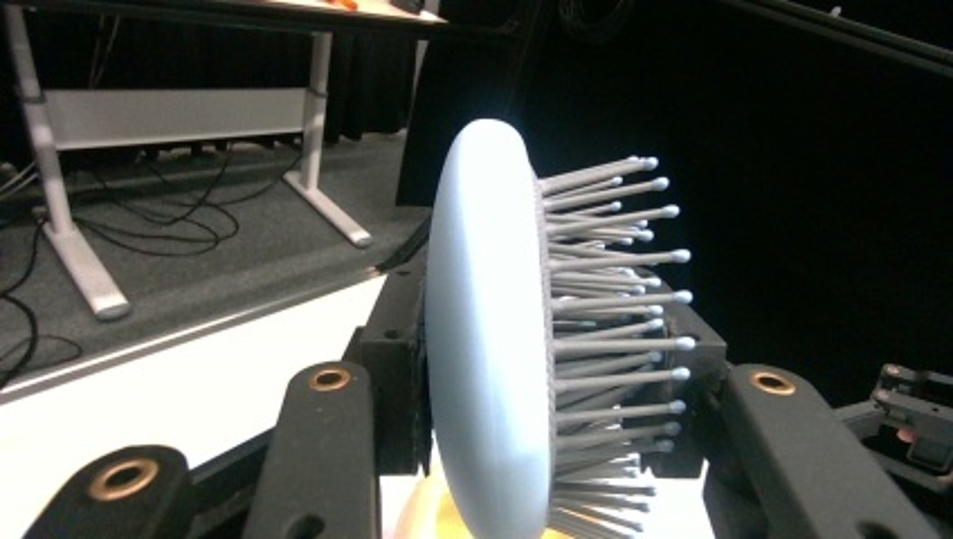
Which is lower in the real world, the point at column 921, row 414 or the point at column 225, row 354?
the point at column 225, row 354
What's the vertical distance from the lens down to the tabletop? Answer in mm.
about 291 millimeters
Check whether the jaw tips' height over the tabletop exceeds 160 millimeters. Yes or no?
yes
